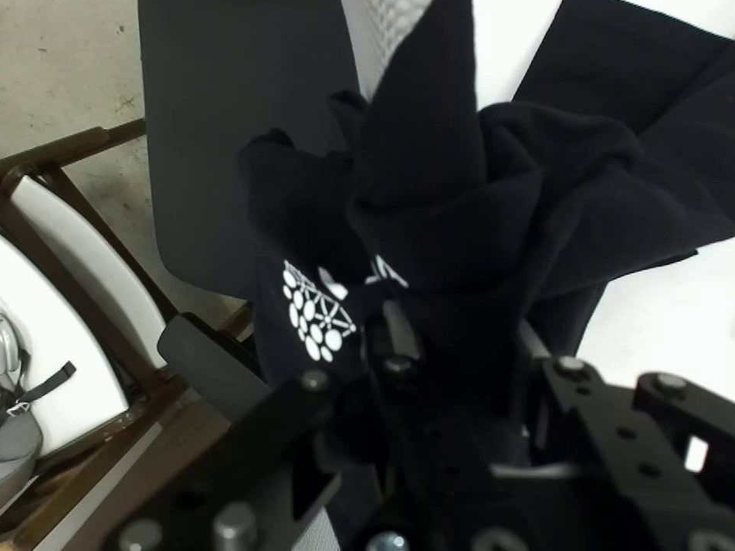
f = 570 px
Prompt: With the surface at column 489, row 214 as zero, what's the depth of the surface at column 321, row 303?
Response: Roughly 1.1 inches.

Prompt: Is the shirt located at column 435, row 199 nearer the camera than the surface at column 49, row 86, or is it the reverse?
Response: the shirt located at column 435, row 199

Prompt: How far off is the surface at column 324, row 401 from whoever took this picture?
Response: 4.5 inches.

